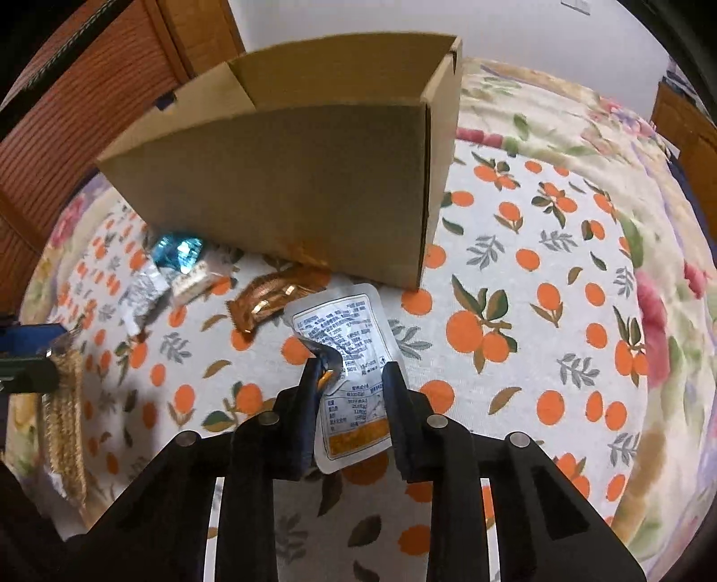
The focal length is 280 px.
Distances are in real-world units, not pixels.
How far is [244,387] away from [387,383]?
10.5 cm

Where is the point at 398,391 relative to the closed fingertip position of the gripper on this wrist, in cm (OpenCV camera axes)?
(1.6, -0.2, -3.3)

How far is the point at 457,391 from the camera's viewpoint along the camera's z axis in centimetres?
14.4

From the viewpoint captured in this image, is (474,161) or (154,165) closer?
(154,165)

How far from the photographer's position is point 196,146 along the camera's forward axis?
11.3 cm

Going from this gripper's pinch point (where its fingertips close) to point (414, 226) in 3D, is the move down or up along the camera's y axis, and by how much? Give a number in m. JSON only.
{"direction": "up", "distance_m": 0.069}

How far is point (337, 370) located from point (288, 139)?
0.100 m

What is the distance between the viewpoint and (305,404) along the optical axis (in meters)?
0.088

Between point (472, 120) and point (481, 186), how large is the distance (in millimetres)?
213

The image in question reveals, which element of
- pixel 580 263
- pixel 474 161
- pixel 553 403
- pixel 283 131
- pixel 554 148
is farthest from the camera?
pixel 554 148

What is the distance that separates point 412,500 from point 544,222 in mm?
233

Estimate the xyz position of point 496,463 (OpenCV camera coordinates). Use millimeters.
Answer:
(42, 48, 61)

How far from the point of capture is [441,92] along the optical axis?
0.089 meters

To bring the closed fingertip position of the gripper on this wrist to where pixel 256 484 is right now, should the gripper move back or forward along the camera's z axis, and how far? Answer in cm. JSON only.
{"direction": "back", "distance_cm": 7.6}

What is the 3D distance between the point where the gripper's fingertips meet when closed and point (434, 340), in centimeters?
5.9

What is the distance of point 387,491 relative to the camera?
122 millimetres

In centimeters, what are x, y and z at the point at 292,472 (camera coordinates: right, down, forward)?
(-1.6, 4.9, 6.5)

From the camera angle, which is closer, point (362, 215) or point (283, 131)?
point (283, 131)

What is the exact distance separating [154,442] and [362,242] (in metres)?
0.210

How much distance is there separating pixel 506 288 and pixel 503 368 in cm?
5.7

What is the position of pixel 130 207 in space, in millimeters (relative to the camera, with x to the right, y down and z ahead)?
(-358, -145, 323)

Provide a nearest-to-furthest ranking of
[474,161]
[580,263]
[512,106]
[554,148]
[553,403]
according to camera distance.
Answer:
1. [553,403]
2. [580,263]
3. [474,161]
4. [554,148]
5. [512,106]

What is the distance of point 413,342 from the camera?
16.2 centimetres

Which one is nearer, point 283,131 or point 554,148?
point 283,131

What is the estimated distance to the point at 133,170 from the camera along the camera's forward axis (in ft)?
0.492

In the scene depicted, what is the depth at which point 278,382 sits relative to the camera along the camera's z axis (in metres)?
0.162

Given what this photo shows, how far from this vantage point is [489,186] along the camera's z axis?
0.217m
